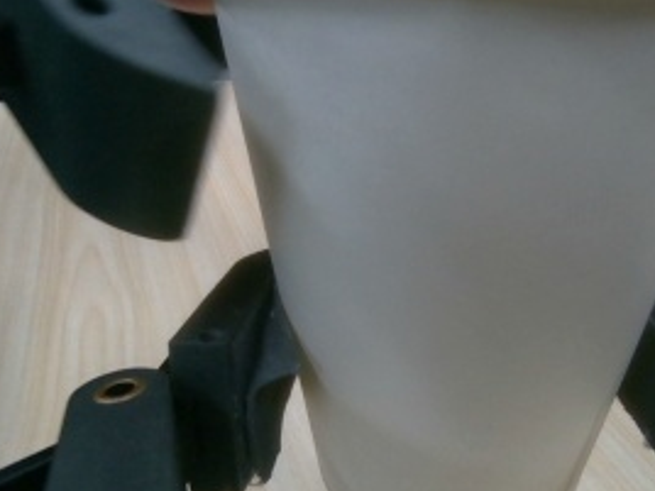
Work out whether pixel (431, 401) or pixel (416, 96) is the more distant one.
Pixel (431, 401) is further.
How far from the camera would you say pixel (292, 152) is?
5.5cm from the camera.
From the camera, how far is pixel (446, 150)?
Pixel (446, 150) sits about 4.6cm away.
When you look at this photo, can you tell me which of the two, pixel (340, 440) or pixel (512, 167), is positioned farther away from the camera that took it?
Pixel (340, 440).
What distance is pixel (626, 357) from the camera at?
6.7cm.
